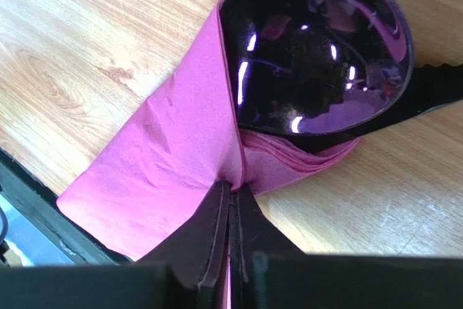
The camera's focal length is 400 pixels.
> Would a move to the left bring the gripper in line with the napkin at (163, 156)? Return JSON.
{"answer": true}
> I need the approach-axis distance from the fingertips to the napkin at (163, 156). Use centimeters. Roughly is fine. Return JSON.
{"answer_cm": 1}
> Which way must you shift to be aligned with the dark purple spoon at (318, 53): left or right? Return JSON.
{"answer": "right"}
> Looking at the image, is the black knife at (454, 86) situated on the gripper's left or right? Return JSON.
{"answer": "right"}
